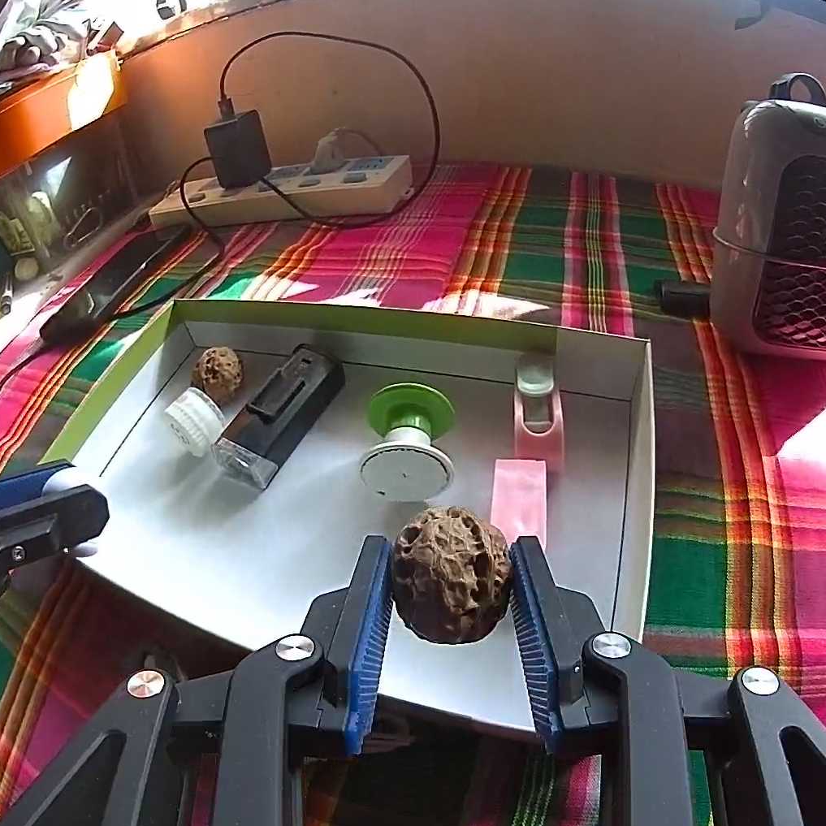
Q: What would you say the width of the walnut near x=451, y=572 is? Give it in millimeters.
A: About 26 mm across.
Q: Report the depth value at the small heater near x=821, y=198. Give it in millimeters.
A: It's roughly 153 mm from the lens.
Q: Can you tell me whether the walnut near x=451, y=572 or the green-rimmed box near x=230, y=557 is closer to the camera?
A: The walnut is in front.
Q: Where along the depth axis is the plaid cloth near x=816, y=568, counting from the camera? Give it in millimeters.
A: It's 150 mm away.
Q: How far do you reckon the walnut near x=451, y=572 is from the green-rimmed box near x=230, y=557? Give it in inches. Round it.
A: Approximately 4 in.
